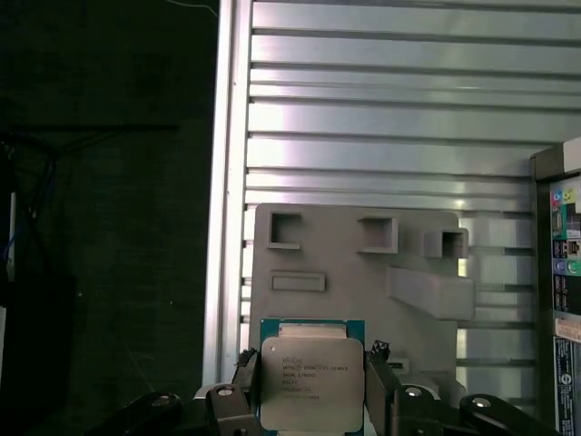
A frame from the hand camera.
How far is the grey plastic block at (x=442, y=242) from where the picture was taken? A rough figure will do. Depth: 15 inches.
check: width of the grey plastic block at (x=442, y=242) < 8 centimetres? yes
